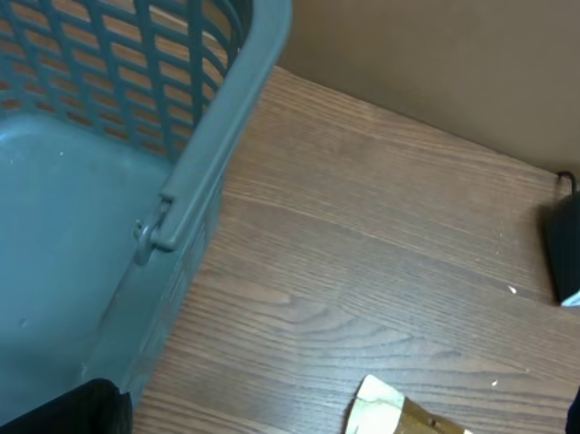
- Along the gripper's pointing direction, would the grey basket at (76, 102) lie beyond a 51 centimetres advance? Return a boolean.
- False
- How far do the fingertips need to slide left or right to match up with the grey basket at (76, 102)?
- Left 231 millimetres
